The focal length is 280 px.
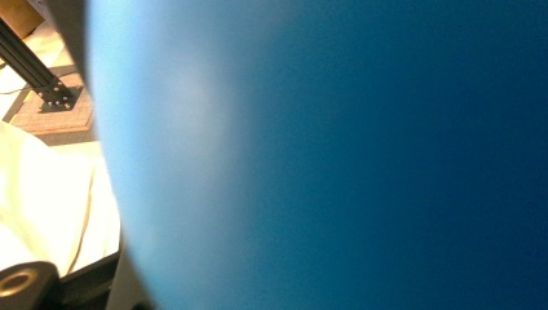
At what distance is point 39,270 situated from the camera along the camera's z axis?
0.059 metres

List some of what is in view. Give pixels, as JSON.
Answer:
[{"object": "blue bottle wall", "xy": [354, 155]}]

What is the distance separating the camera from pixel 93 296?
5.9cm

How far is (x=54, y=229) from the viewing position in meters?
0.284
